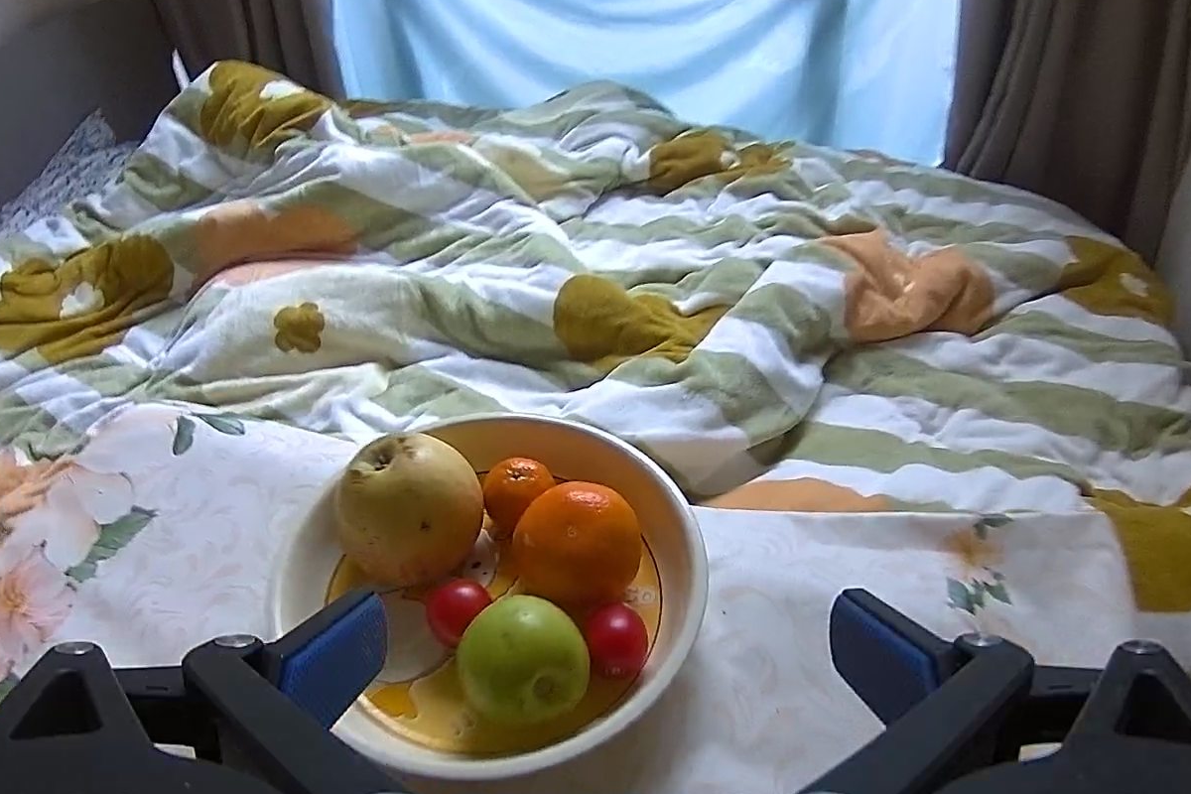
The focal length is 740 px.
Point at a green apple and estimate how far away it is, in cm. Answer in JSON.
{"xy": [523, 661], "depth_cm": 26.4}
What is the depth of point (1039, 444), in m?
0.63
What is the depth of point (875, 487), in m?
0.58
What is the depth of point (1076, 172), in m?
1.07
